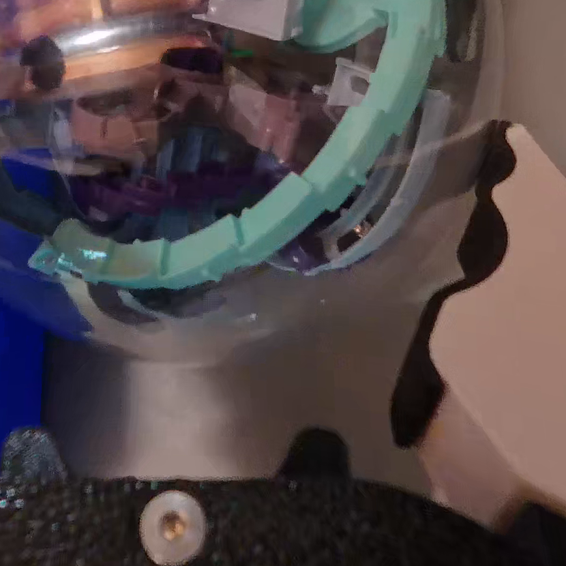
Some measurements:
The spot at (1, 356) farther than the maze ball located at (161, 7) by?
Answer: Around 92 mm.
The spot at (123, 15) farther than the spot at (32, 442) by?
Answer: Around 35 mm.
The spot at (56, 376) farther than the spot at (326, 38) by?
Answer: Around 122 mm.
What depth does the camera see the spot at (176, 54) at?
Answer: Around 101 mm.
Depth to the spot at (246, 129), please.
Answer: Around 109 mm.
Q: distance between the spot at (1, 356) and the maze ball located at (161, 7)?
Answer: Around 144 mm.
